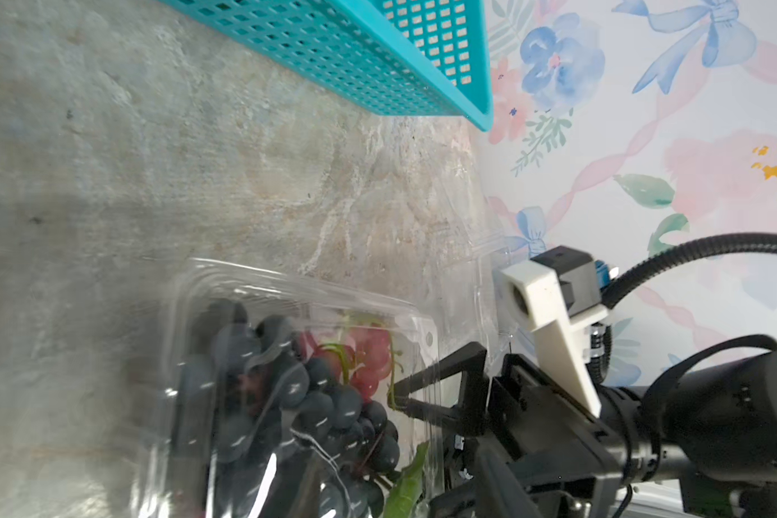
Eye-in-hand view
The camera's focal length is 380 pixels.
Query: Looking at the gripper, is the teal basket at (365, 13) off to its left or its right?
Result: left
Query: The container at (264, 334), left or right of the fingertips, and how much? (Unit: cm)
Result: 5.9 cm left
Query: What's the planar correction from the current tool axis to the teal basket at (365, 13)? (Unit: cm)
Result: 1.5 cm left and 9.9 cm up
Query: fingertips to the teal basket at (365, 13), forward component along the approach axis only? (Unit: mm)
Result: 125 mm
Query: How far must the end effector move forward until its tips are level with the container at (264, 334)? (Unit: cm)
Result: 6.7 cm
